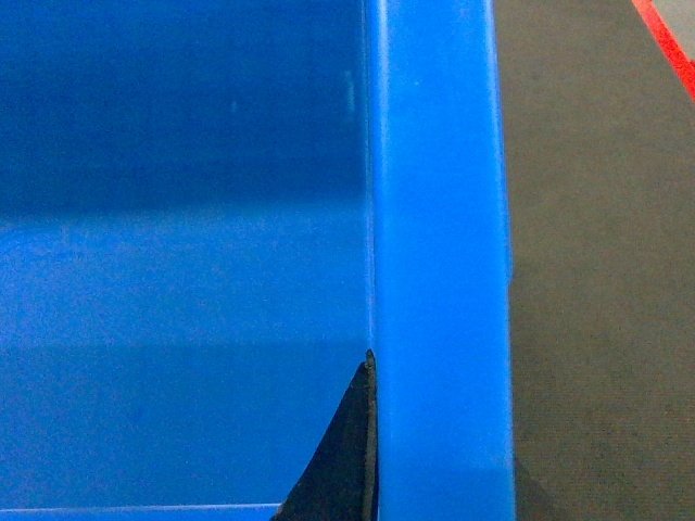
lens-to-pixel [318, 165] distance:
9.2 in.
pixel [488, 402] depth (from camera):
2.4 in.
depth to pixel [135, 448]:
8.4 in.
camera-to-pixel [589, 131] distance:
21.8 in.
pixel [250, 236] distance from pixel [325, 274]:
1.8 in.
